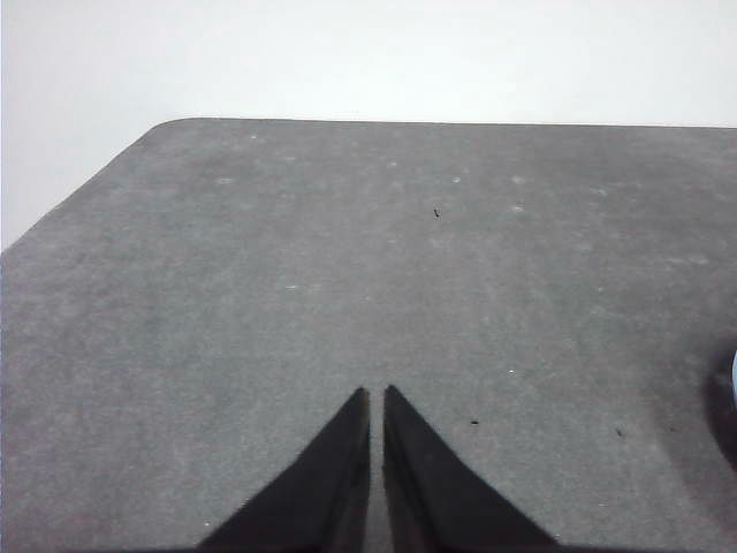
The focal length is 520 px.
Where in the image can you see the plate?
[735,373]

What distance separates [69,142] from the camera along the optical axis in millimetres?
714

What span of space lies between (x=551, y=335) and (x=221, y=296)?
0.221 m

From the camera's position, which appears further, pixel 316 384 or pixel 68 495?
pixel 316 384

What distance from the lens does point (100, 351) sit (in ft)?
1.023

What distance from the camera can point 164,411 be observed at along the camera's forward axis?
273 millimetres

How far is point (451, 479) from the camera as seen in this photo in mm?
81

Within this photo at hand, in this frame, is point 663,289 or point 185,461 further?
point 663,289

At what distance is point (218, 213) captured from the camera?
1.538 ft

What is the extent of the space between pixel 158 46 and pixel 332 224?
38.8 centimetres

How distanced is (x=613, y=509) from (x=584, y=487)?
0.046 feet

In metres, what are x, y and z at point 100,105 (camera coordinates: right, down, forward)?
(-0.363, -0.226, 0.690)

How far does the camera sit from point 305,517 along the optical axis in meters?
0.073

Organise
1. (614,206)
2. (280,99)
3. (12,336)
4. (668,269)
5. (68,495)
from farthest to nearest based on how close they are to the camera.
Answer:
1. (280,99)
2. (614,206)
3. (668,269)
4. (12,336)
5. (68,495)

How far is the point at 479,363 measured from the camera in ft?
1.012

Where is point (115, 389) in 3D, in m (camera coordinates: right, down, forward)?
(-0.142, 0.061, 0.286)

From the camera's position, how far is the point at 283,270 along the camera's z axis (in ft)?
1.284

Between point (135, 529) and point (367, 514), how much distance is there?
9.7cm
